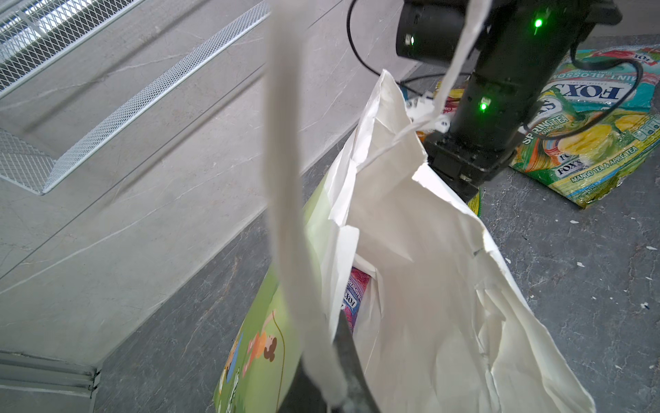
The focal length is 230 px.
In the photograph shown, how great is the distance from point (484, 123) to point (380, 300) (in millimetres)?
214

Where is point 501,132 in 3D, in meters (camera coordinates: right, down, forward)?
(0.151, -0.052, 0.202)

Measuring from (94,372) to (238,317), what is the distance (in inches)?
15.92

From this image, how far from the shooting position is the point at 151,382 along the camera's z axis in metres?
0.401

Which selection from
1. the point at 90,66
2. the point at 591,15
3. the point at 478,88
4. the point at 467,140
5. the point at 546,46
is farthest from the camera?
the point at 90,66

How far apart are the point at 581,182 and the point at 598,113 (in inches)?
4.29

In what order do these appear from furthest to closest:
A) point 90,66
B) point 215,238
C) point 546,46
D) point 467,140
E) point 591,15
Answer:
point 215,238 → point 90,66 → point 467,140 → point 546,46 → point 591,15

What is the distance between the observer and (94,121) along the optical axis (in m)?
0.365

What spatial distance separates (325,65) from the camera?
53.3 centimetres

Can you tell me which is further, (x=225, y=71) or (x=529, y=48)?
(x=225, y=71)

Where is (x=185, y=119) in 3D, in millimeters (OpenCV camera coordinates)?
(-269, -132, 429)

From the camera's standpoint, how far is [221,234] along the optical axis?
0.548 m

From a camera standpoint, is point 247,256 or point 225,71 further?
point 247,256

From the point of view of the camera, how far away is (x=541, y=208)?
0.295 meters

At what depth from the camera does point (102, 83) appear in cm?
35.5

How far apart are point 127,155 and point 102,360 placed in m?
0.441

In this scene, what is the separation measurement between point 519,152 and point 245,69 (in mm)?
483

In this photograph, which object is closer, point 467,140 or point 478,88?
point 478,88

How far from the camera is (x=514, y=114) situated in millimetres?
190

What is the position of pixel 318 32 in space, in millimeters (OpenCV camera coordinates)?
(-24, -328, 497)

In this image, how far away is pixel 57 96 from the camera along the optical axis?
336 mm

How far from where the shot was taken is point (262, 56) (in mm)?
457

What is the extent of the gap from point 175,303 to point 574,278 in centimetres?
65.4
